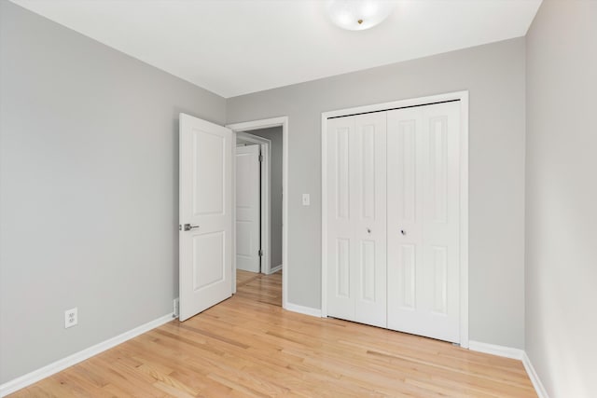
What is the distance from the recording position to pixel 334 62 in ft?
8.33

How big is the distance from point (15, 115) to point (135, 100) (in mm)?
862

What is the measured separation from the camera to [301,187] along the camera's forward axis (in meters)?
2.98

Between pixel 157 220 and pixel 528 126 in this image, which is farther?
pixel 157 220

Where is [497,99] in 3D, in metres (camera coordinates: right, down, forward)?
(1.54, -0.77, 2.18)

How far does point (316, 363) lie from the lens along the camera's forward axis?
2066 millimetres

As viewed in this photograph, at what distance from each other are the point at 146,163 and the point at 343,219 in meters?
1.92

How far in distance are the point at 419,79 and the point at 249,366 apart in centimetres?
267

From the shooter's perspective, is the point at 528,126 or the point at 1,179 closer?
the point at 1,179

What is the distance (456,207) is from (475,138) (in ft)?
1.86

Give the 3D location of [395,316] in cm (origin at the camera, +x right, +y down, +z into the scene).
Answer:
(87, 106, 253)

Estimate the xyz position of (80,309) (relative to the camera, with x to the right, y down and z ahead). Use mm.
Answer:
(-1617, 824, 2090)

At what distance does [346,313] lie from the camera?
9.04 ft

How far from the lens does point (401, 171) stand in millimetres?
2486

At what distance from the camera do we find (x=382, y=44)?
2.22 meters

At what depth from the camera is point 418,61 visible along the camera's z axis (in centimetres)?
244

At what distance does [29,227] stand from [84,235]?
1.10 feet

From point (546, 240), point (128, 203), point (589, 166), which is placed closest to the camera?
point (589, 166)

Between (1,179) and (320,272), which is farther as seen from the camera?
(320,272)

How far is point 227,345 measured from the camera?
7.57 feet

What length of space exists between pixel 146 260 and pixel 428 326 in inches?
101

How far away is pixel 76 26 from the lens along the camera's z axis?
201 centimetres

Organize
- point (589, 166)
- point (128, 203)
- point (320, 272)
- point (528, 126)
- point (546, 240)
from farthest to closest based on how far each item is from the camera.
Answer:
point (320, 272) → point (128, 203) → point (528, 126) → point (546, 240) → point (589, 166)
